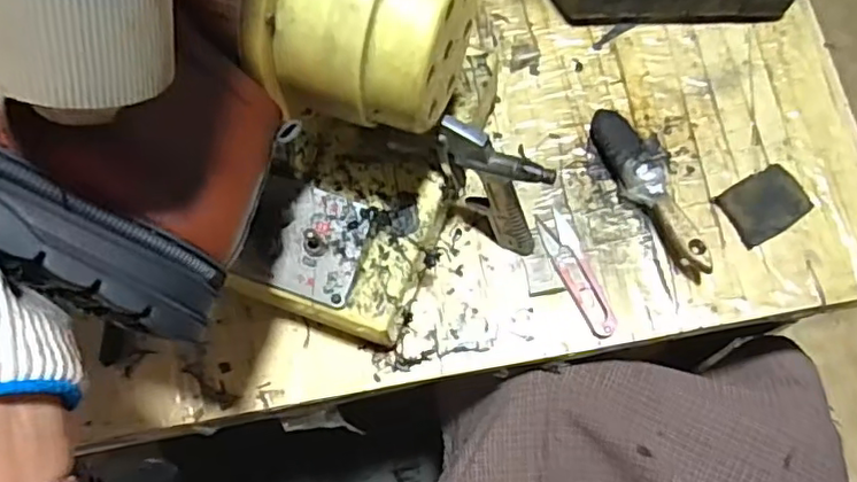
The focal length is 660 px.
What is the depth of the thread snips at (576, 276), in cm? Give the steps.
Edge pixels: (545, 216), (606, 339)
True size ~ 10.0 cm
Size in pixels = sqrt((606 - 545)**2 + (339 - 216)**2) = 137 px
Distance = focal length * true size / size in pixels = 660 * 10.0 / 137 = 48.2 cm
